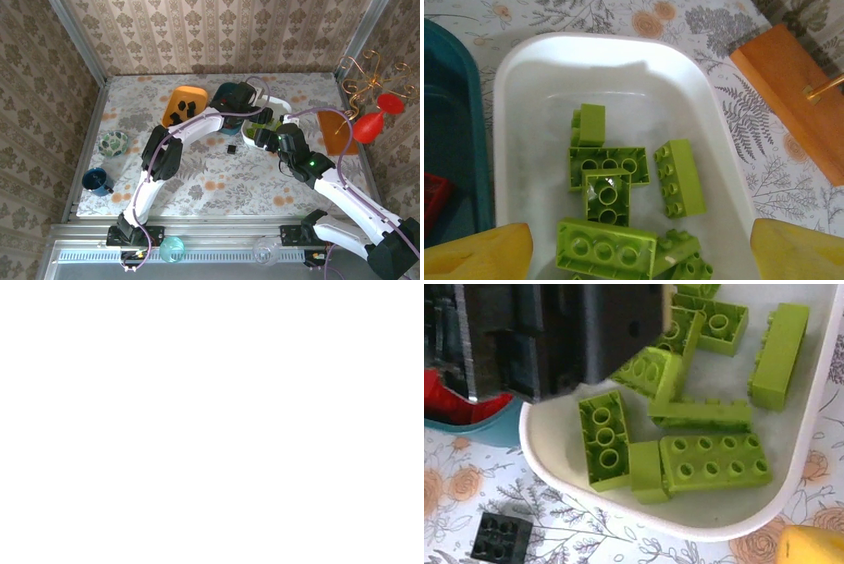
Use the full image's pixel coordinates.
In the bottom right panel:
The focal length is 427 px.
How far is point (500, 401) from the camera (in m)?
0.333
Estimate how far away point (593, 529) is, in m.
0.288
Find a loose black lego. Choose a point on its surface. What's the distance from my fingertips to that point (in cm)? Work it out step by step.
Where the fingertips would meet: pixel (590, 551), depth ≈ 9.3 cm
Loose black lego: pixel (501, 539), depth ≈ 28.5 cm
Ahead = object depth - fingertip depth = 28.5 - 9.3 = 19.2 cm
Right of the fingertips ≈ -5.7 cm
Down from the fingertips ≈ 6.5 cm
Distance = √(ahead² + right² + down²) = √(19.2² + (-5.7)² + 6.5²) = 21.1 cm
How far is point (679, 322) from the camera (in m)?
0.290
